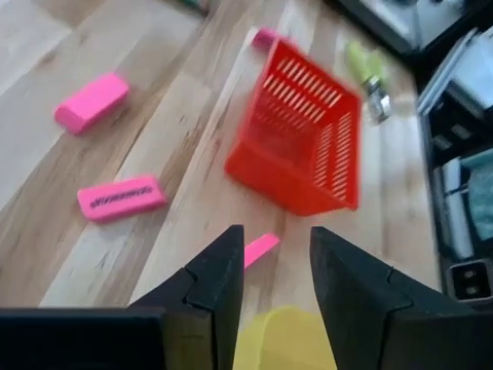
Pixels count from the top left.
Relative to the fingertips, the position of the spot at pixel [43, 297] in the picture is lower.
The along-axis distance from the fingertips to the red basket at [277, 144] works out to 256 mm.
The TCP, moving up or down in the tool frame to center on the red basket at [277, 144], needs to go 23 mm down.
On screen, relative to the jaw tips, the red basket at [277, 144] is higher.
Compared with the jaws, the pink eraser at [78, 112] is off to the left.
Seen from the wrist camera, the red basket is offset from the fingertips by 22 mm to the right.
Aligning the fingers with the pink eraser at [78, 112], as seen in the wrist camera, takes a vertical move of 25 mm up.
